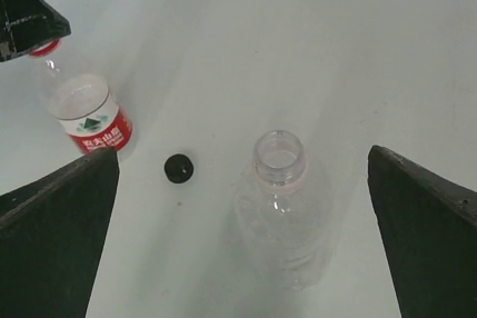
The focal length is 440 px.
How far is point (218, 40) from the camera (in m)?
0.57
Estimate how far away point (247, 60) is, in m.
0.55
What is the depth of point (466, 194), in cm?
10.0
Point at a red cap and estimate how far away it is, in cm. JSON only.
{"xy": [47, 49], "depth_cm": 36.0}
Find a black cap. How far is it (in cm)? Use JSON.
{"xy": [178, 166], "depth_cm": 45.8}
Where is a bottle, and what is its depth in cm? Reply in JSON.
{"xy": [77, 95], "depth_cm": 39.7}
